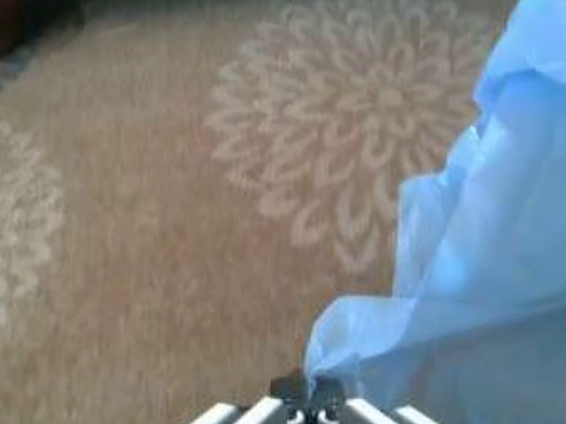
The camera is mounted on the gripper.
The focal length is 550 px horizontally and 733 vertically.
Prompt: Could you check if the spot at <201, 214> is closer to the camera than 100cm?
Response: Yes.

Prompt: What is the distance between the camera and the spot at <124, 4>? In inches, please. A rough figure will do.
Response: 33

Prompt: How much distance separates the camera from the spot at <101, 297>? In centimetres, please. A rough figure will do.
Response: 49

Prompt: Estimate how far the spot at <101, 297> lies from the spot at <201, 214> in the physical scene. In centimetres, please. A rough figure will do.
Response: 12

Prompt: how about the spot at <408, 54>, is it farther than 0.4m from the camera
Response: Yes.

